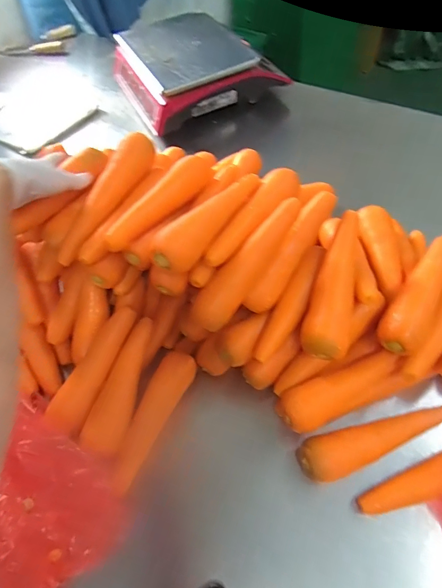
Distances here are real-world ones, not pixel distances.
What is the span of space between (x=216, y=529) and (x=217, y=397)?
0.501ft

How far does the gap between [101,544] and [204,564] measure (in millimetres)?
116

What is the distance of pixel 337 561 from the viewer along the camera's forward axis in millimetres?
394

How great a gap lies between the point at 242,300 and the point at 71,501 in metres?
0.301

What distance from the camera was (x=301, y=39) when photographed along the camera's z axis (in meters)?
1.652

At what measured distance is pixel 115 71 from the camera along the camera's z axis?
87.8 centimetres

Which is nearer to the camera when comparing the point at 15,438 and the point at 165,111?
the point at 15,438

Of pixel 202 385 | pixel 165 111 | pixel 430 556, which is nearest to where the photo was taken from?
pixel 430 556

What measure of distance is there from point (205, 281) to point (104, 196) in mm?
158

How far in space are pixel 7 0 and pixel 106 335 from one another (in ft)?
3.546

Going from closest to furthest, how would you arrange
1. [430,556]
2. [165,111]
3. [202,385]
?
1. [430,556]
2. [202,385]
3. [165,111]

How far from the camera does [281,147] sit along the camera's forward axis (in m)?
0.882

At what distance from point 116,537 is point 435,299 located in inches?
17.87

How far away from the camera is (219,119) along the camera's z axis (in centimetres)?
80.7

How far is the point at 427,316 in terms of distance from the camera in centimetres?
42.1

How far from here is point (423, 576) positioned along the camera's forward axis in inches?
14.95

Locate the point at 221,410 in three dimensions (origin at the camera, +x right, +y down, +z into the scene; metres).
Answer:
(0.001, 0.154, 0.489)

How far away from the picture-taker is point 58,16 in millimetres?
1047

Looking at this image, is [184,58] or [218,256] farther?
[184,58]

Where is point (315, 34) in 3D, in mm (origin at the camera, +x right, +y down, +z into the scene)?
(414, -1134, 1635)

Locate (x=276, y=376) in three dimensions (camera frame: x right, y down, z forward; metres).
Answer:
(0.069, 0.103, 0.460)

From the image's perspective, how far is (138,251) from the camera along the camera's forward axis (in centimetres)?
43.7

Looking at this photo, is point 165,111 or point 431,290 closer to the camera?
point 431,290
